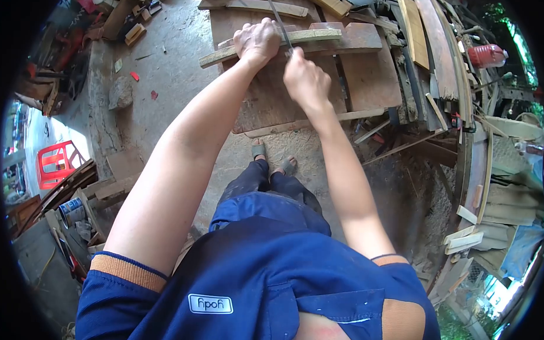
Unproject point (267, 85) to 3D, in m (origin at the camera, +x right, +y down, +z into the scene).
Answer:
(-0.012, -0.192, 0.383)

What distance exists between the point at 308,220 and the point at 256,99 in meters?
0.296

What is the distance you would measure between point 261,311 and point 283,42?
0.439 meters

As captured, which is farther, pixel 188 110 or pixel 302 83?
pixel 302 83

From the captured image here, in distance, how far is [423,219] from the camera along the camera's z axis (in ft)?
4.626

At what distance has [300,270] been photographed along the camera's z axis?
6.07 inches

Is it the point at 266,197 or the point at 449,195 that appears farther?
the point at 449,195

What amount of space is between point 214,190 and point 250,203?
0.987 meters

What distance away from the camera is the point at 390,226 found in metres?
1.408

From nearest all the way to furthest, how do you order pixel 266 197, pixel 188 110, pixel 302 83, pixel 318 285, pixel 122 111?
pixel 318 285 → pixel 188 110 → pixel 302 83 → pixel 266 197 → pixel 122 111

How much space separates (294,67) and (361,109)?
8.50 inches

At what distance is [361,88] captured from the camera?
0.377m

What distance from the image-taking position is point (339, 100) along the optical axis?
0.389m

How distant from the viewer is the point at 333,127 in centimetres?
27.5

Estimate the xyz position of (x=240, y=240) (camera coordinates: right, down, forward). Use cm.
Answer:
(-3.6, 8.1, 19.6)

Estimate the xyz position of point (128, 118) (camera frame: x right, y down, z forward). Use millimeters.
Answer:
(-1221, -436, 1126)

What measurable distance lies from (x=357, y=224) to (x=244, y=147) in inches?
41.73

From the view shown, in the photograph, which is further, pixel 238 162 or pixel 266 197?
pixel 238 162

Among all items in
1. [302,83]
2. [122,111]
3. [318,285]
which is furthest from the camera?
[122,111]

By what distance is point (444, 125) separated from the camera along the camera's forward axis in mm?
412

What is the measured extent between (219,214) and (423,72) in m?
0.801

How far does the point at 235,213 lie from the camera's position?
0.379 meters

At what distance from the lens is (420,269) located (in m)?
1.696
